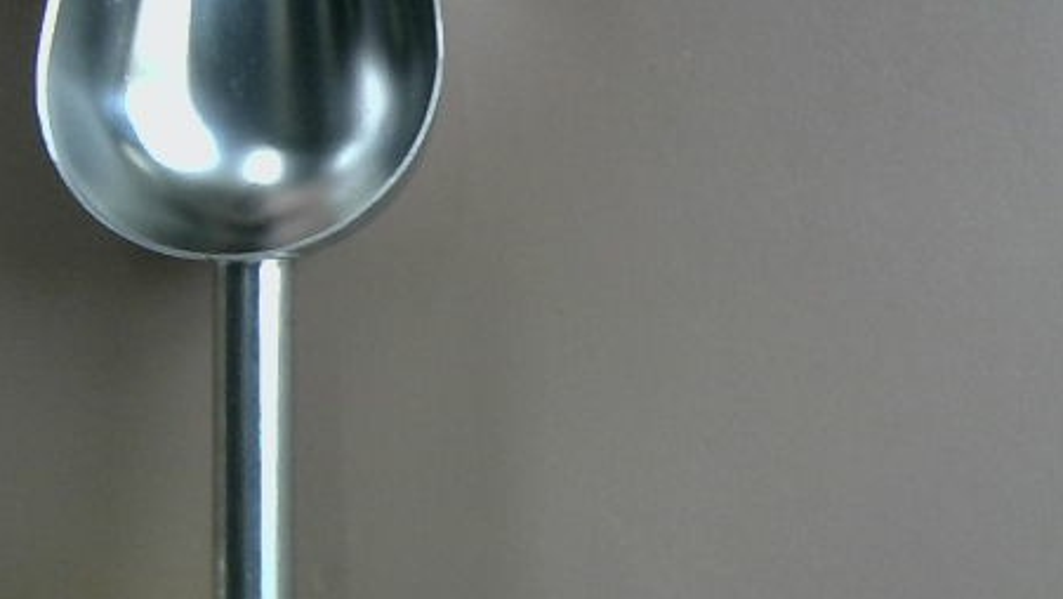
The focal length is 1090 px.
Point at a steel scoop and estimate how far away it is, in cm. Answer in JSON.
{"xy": [236, 81], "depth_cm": 27.6}
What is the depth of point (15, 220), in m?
0.300
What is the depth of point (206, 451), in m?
0.306
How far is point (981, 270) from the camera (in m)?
0.300
